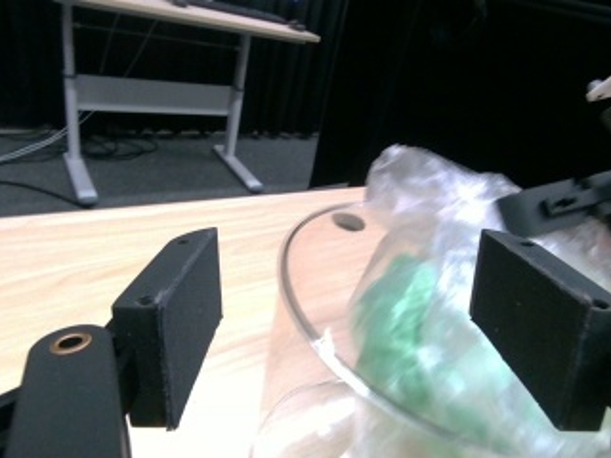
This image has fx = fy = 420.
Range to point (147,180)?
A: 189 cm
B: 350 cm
A
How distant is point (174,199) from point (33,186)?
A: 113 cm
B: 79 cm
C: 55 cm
C
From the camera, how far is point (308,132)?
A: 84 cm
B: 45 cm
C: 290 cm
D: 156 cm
C
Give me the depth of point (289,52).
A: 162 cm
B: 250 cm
B
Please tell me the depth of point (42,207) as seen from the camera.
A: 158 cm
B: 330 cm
A
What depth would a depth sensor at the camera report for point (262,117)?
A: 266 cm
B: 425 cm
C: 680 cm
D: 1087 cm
A
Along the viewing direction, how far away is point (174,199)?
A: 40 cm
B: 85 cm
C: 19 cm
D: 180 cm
D
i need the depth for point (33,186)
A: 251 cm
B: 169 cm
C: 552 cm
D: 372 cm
B
